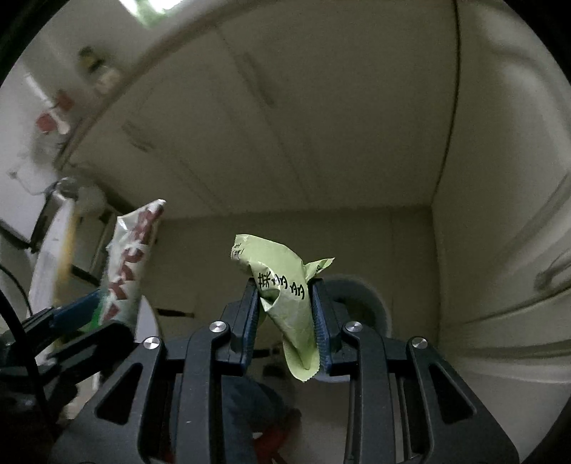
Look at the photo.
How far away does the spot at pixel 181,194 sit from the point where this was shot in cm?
83.0
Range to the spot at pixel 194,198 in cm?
85.1
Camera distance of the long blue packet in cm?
Long blue packet not found.
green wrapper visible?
Yes.
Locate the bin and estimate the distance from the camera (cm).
366,296, 51.1 centimetres
